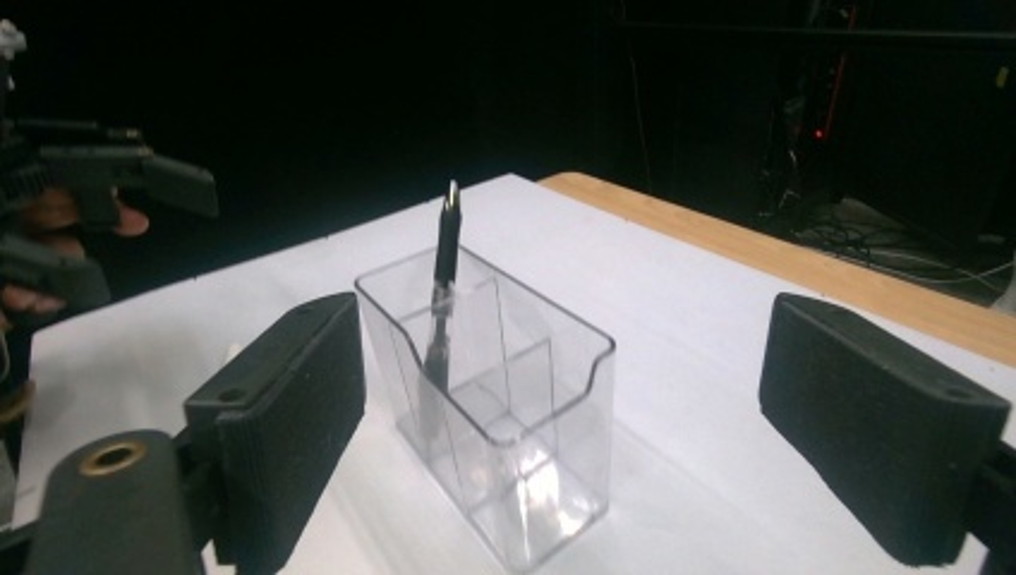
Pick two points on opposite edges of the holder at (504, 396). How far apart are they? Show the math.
Physical span ≈ 16.3 cm
Edges: (402, 259), (605, 511)
Apparent span = √((605 − 402)² + (511 − 259)²) = 324 px
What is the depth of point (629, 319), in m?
0.39
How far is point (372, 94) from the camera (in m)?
1.06
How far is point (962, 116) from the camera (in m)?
1.48
